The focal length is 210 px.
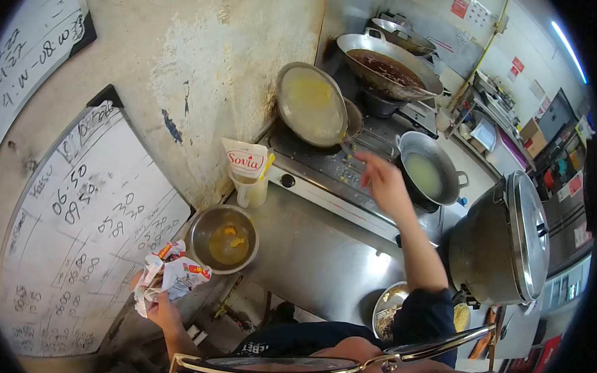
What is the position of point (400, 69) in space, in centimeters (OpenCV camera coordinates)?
(53.8, -59.7, 85.3)

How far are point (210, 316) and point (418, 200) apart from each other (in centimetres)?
128.3

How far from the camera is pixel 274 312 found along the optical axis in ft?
3.747

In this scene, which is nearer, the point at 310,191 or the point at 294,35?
the point at 294,35

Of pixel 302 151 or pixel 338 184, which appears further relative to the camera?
pixel 302 151

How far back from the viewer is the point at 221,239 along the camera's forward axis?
596 millimetres

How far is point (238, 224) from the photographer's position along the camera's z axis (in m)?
0.624

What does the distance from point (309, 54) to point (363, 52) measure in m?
0.421

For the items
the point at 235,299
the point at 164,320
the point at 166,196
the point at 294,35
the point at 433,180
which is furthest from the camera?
the point at 235,299

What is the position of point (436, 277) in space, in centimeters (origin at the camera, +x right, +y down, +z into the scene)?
(24.6, 16.0, 28.0)

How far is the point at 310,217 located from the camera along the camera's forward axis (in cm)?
66.7

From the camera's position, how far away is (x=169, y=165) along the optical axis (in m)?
0.340

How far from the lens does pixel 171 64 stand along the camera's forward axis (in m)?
0.225

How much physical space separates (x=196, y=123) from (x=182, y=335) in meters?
0.409

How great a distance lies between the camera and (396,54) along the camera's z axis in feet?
2.960

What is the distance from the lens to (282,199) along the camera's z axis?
0.700m

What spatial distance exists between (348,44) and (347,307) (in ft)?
3.630

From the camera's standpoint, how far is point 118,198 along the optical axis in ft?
0.774

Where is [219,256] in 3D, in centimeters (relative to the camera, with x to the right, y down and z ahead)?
(-23.5, 21.2, 56.6)

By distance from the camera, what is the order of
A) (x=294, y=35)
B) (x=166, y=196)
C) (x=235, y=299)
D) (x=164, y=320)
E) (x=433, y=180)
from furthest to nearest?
(x=235, y=299) > (x=433, y=180) > (x=294, y=35) > (x=166, y=196) > (x=164, y=320)

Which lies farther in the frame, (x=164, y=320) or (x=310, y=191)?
(x=310, y=191)

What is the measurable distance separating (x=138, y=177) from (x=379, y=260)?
0.702m

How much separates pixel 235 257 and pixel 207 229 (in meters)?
0.128
